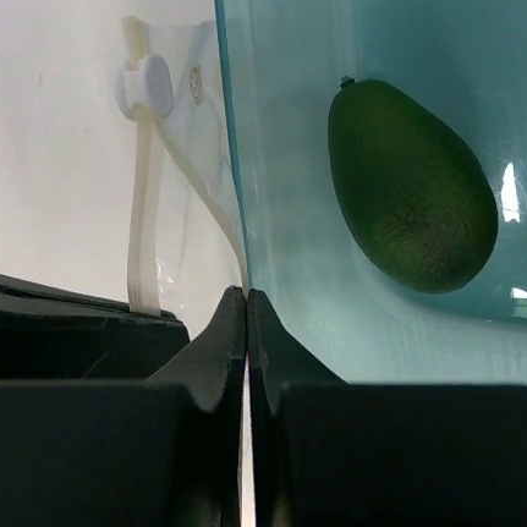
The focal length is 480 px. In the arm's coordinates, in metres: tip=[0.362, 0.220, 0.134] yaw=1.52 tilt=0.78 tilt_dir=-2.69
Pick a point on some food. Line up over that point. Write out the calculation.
Food: at (413, 193)
Where the gripper would land: (347, 232)
Error right in the picture: about 0.041 m
Error up in the picture: about 0.028 m
Picture right, in the arm's axes = (cos(yaw), sin(yaw)) = (cos(1.52), sin(1.52)) = (0.051, 0.999)
Picture up, in the arm's axes = (-sin(yaw), cos(yaw)) = (-0.999, 0.051)
Move = error right * picture right + error up * picture up = 0.041 * (0.051, 0.999) + 0.028 * (-0.999, 0.051) = (-0.026, 0.042) m
New position = tip + move = (0.362, 0.220) + (-0.026, 0.042) = (0.336, 0.262) m
Distance to move = sqrt((-0.026)^2 + 0.042^2) = 0.049 m
Lined up already (within 0.02 m)? 0.049 >= 0.02, so no
